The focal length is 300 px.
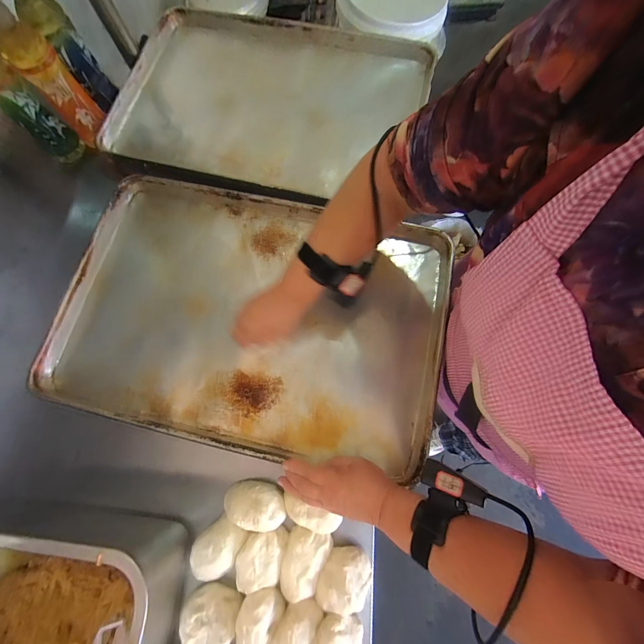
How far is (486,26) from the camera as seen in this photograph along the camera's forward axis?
1.804m

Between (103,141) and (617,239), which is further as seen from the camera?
(103,141)

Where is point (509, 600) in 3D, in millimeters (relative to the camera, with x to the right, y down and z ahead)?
(160, 238, 254)

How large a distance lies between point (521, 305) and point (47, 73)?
76.1 cm

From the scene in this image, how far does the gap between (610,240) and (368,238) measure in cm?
23.3

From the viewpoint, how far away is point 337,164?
1.928 feet

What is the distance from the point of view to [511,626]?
0.818ft

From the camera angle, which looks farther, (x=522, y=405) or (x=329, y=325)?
(x=329, y=325)

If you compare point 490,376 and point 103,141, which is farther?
point 103,141

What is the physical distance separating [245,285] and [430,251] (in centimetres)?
31.7

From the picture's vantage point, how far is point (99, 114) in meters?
0.578

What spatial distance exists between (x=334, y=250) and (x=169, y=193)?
366mm

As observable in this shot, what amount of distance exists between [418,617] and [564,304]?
1.483 metres

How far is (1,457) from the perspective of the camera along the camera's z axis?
0.496 m

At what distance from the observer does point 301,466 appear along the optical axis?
0.394 meters

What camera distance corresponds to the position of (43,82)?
0.487 m

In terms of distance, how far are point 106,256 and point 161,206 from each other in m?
0.130

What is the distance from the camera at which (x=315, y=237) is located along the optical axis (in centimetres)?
37.1

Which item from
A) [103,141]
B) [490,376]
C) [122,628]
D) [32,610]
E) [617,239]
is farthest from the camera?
[103,141]

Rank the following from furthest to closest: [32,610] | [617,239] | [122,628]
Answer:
[32,610] > [122,628] > [617,239]

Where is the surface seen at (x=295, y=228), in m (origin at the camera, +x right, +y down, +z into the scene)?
(-0.046, -0.165, 0.524)

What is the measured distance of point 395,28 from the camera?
2.666 ft

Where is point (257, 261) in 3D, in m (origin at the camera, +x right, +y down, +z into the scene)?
(-0.110, -0.103, 0.508)
